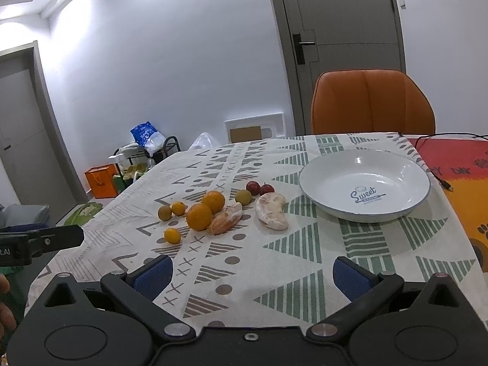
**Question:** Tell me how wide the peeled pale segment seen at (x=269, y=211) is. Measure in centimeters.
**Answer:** 4

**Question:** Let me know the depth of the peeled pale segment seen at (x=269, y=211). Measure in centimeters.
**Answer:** 36

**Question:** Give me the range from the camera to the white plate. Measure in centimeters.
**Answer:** 39

